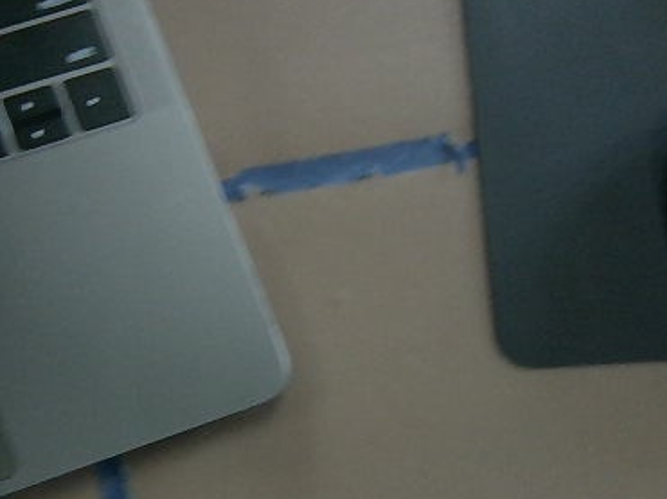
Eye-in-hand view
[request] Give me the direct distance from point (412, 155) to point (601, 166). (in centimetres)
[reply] 6.1cm
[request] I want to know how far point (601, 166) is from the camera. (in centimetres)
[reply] Maybe 27.4cm.
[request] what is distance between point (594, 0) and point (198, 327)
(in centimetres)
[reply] My estimate is 16.6cm.
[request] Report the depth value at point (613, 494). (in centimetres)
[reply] I'd estimate 26.0cm.
